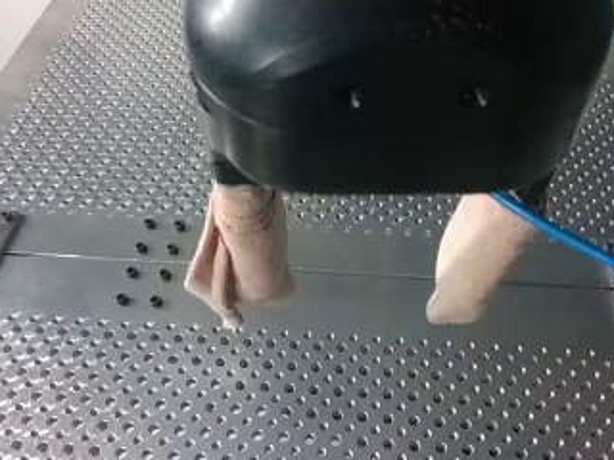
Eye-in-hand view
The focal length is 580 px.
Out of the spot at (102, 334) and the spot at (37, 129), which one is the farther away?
The spot at (37, 129).

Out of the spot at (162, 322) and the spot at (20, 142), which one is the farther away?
The spot at (20, 142).

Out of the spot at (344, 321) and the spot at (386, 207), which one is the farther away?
The spot at (386, 207).

